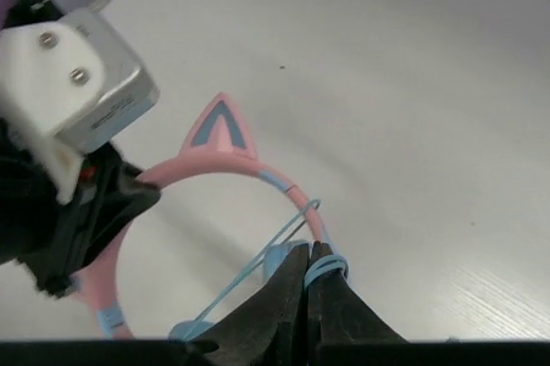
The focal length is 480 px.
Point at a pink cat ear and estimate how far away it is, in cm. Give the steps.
Location: (220, 129)
Edges: (219, 150), (224, 93)
Span in the image = sqrt((224 - 219)**2 + (150 - 93)**2) = 57 px
Real span ~ 3.9 cm
Depth = focal length * real span / span in the image = 480 * 3.9 / 57 = 32.8 cm
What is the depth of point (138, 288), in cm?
49.0
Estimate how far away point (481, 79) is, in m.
0.544
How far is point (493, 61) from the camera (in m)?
0.552
